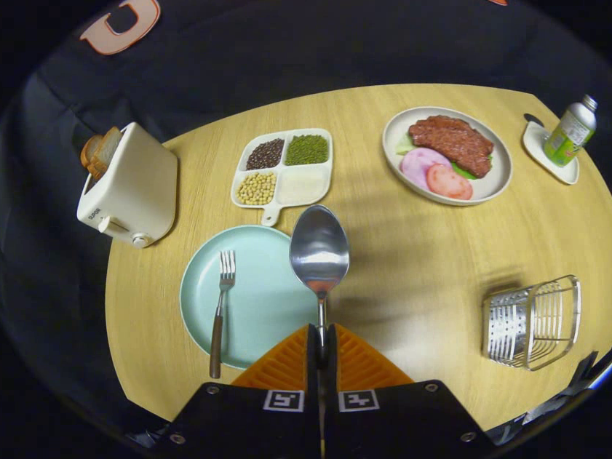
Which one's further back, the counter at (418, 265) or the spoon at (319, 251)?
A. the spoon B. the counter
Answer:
B
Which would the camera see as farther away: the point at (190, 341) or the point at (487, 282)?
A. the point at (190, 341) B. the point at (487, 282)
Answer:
A
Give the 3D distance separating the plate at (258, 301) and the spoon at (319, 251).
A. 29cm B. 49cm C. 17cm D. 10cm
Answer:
C
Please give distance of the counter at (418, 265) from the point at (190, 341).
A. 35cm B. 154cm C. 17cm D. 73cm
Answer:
A
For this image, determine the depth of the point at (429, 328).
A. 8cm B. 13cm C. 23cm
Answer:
C
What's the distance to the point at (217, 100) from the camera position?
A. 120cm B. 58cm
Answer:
B
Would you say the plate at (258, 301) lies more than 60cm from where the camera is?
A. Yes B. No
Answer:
B
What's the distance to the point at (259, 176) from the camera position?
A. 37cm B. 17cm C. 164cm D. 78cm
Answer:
A
